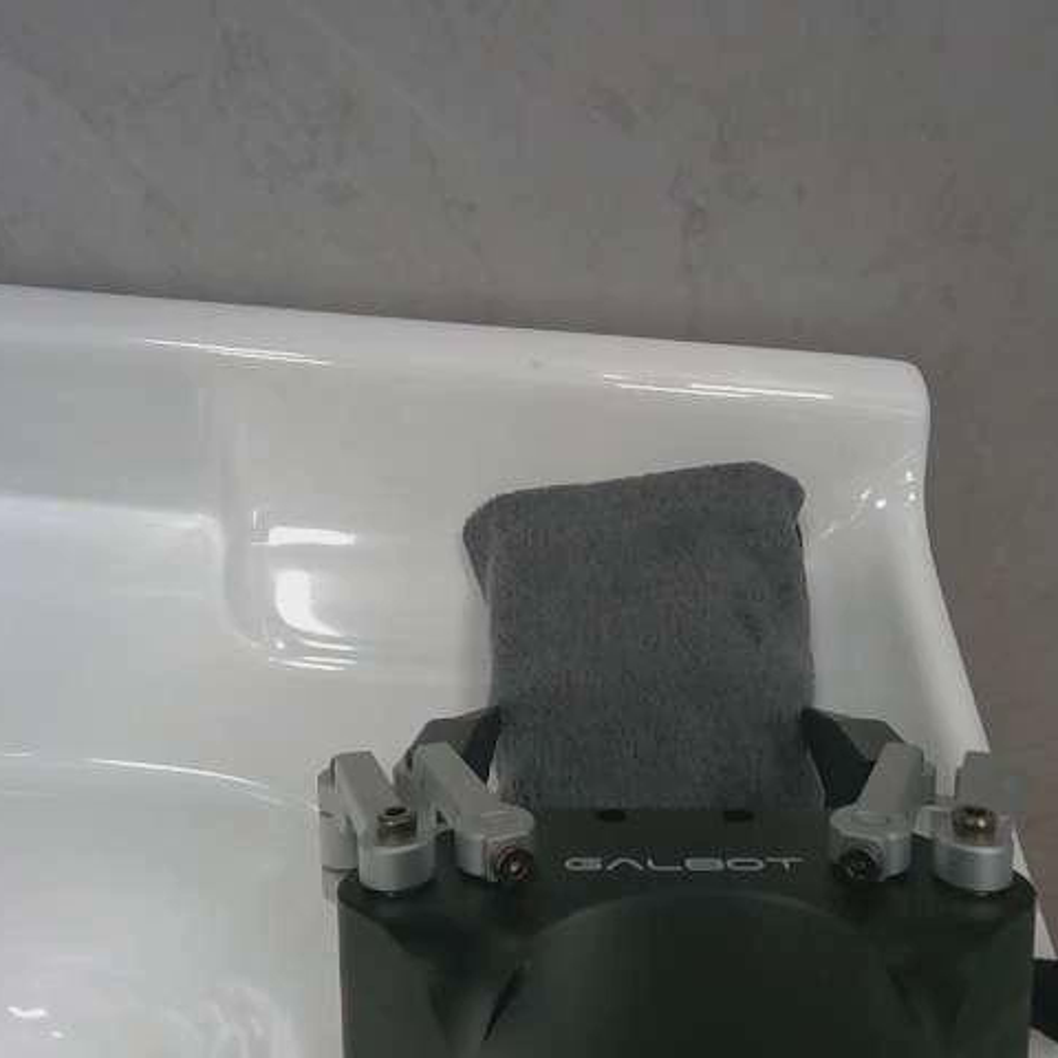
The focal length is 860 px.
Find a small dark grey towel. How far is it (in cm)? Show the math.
Position in the image: (649, 596)
Endpoints: (493, 652), (807, 632)
Apparent size = √((807 − 493)² + (652 − 632)²) = 315 px
Real size ≈ 8.6 cm
Distance from the camera = focal length × real size / apparent size = 860 × 8.6 / 315 = 23.5 cm
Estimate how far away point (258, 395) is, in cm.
25.9
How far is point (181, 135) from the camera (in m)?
0.226
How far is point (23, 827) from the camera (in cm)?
24.6
